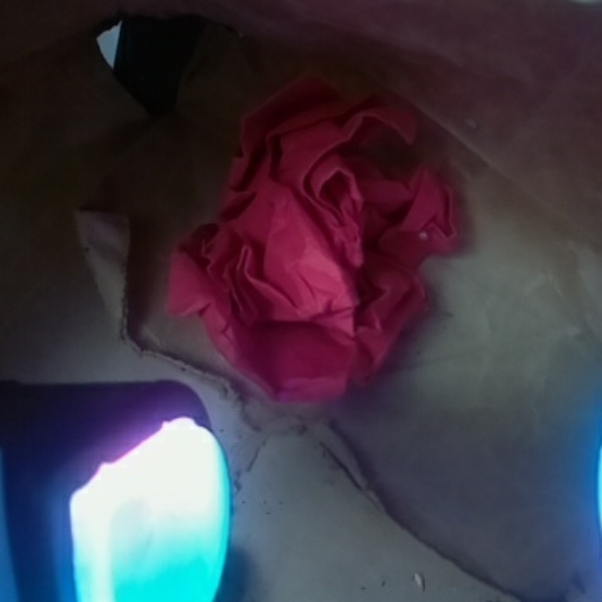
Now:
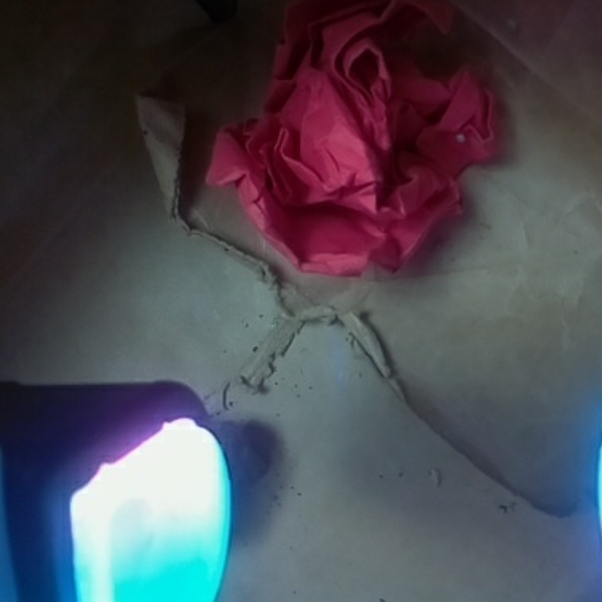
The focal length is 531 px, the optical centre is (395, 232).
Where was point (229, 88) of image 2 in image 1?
[173, 188]
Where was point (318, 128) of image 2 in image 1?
[287, 250]
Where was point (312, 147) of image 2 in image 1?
[281, 270]
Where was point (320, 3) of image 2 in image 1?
[276, 112]
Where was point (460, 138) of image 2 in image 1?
[423, 235]
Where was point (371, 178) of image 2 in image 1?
[349, 302]
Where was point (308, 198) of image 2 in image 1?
[275, 315]
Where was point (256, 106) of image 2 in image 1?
[203, 205]
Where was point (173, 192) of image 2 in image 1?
[120, 312]
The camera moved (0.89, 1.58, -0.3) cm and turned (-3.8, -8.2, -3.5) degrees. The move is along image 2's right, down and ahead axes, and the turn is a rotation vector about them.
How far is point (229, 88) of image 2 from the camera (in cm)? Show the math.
In image 1: (173, 188)
Lens distortion: small
Without the rotation = (173, 188) rotated by (3.8, 8.2, 3.5) degrees = (260, 144)
Disparity in y = 144 - 88 = 56 px
Pixels from centre = 144 - 232 = -88 px
Depth = (focal length * move down - pixels from centre * move ahead) / disparity = (531 * 1.58 - (-88) * (-0.3)) / 56 = (838.98 - 26.4) / 56 = 812.58 / 56 = 14.5 cm
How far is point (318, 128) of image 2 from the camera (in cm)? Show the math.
In image 1: (287, 250)
Lens distortion: small
Without the rotation = (287, 250) rotated by (3.8, 8.2, 3.5) degrees = (365, 211)
Disparity in y = 211 - 128 = 83 px
Pixels from centre = 211 - 232 = -21 px
Depth = (focal length * move down - pixels from centre * move ahead) / disparity = (531 * 1.58 - (-21) * (-0.3)) / 83 = (838.98 - 6.3) / 83 = 832.68 / 83 = 10.0 cm
